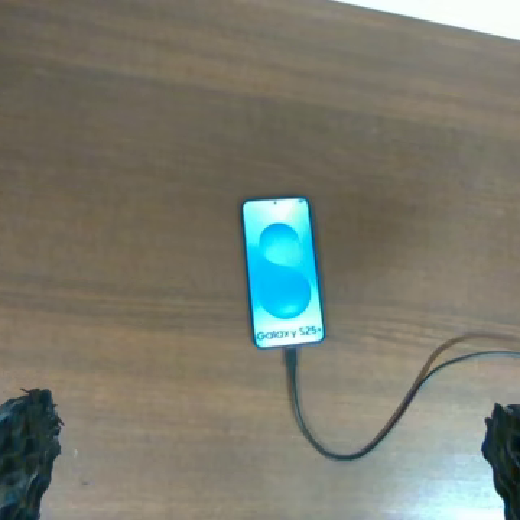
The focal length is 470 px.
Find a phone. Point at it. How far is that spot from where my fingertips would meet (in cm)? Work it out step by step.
Where the fingertips would meet: pixel (276, 426), depth ≈ 9.5 cm
Phone: pixel (285, 296), depth ≈ 49.6 cm
Ahead = object depth - fingertip depth = 49.6 - 9.5 = 40.1 cm
Right of the fingertips ≈ 0.5 cm
Down from the fingertips ≈ 0.4 cm
Distance = sqrt(ahead^2 + right^2 + down^2) = sqrt(40.1^2 + 0.5^2 + 0.4^2) = 40.1 cm
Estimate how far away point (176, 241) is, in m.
0.494
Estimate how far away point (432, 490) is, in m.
0.493
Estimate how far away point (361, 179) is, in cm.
54.7
